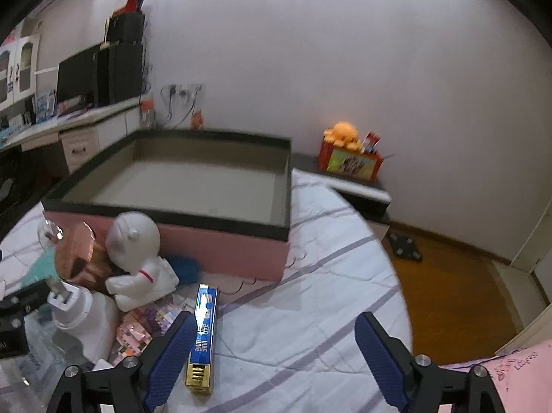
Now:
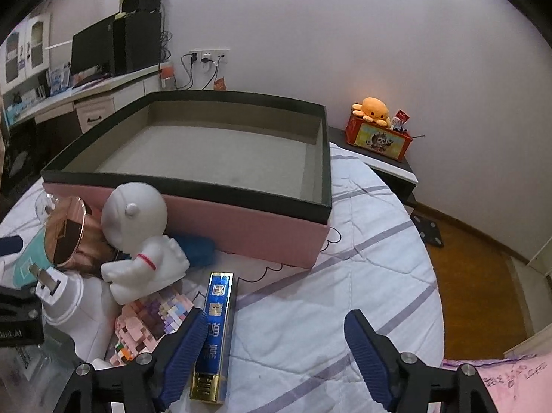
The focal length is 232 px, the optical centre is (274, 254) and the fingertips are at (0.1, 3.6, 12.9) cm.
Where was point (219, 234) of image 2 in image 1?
[202, 255]
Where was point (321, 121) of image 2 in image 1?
[288, 153]
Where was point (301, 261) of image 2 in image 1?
[270, 275]
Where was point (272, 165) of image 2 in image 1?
[244, 196]
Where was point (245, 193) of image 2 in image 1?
[222, 220]
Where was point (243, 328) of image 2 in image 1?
[225, 331]
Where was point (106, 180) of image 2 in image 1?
[103, 210]
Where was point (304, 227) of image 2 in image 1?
[272, 247]
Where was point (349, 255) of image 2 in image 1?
[313, 269]
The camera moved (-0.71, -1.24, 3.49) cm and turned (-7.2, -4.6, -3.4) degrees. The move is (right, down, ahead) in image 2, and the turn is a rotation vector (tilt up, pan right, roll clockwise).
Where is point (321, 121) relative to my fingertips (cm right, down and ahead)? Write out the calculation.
Same point in image 1: (288, 153)
Lens distortion: too large to triangulate
Depth ≈ 27.3 cm
Right of the camera ≈ 6.3 cm
Down from the camera ≈ -18.2 cm
Offset = (right, down, depth) - fingertips = (6.3, -18.2, 27.3) - (0.1, 3.6, 12.9) = (6.2, -21.8, 14.4) cm
Between the fingers? no
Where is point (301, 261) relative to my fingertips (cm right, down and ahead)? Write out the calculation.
Same point in image 1: (270, 275)
Lens distortion: small
Corrected for the turn = (270, 275) rotated by (7.2, 4.6, 3.4) degrees = (288, 246)
Parallax in y = 246 - 261 = -15 px
Pixels from centre = 246 - 254 = -8 px
Depth = (focal length × move down - pixels from centre × move ahead) / parallax = (232 × (-1.24) - (-8) × 3.49) / (-15) = (-287.68 - (-27.92)) / (-15) = -259.76 / (-15) = 17.3 cm
Right of the camera = (x - centre x) × depth / focal length = (301 - 274) × 17.3 / 232 = 2.0 cm
Down from the camera = (y - centre y) × depth / focal length = (261 - 254) × 17.3 / 232 = 0.5 cm
Offset = (right, down, depth) - fingertips = (2.0, 0.5, 17.3) - (0.1, 3.6, 12.9) = (1.9, -3.1, 4.4) cm
Between the fingers? no
